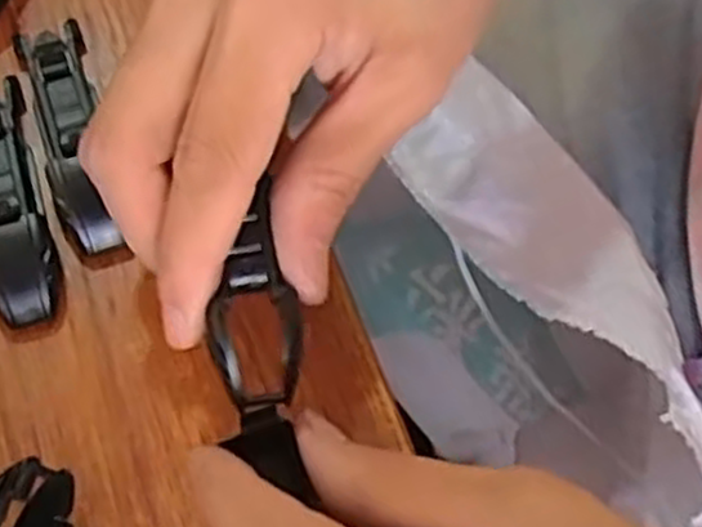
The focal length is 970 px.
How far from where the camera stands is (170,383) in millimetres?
239

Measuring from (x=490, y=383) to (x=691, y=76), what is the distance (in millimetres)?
203

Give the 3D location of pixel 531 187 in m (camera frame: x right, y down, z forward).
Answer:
(0.065, -0.028, 0.369)

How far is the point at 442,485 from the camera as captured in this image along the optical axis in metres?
0.20

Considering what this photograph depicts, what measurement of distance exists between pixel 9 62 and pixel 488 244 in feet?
0.57

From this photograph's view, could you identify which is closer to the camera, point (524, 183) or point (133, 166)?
point (133, 166)

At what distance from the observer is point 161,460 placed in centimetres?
23.3

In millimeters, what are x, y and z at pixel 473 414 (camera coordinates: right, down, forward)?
(79, 99, 666)

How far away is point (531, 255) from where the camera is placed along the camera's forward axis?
34.7 cm

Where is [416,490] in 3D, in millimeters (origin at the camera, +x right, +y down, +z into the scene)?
(12, 45, 201)

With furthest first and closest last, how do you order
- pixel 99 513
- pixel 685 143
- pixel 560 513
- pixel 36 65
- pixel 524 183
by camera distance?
1. pixel 685 143
2. pixel 524 183
3. pixel 36 65
4. pixel 99 513
5. pixel 560 513

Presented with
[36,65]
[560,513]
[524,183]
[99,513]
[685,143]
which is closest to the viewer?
[560,513]

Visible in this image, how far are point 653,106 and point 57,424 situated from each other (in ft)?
0.98

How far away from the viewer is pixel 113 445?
23.3cm

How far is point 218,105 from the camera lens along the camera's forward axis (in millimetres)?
187

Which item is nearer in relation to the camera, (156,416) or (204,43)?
(204,43)

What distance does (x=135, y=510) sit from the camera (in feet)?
0.75

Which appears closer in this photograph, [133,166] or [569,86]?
[133,166]

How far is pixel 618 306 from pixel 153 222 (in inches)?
7.18

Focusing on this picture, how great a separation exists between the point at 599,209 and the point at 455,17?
175 mm

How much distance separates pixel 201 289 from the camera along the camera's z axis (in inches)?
7.83

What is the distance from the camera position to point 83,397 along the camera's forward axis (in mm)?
236

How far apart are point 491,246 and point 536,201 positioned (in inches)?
1.16
